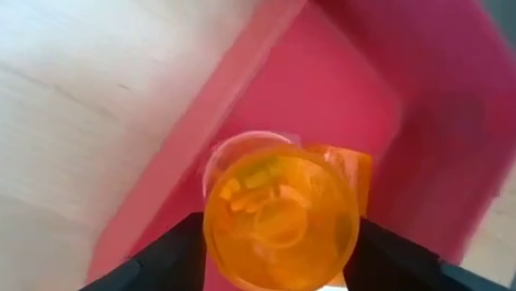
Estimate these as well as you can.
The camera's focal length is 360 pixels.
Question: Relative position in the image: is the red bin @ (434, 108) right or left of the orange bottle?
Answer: right

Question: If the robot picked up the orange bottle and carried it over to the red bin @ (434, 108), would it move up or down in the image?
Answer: up

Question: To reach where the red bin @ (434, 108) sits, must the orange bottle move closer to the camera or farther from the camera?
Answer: farther

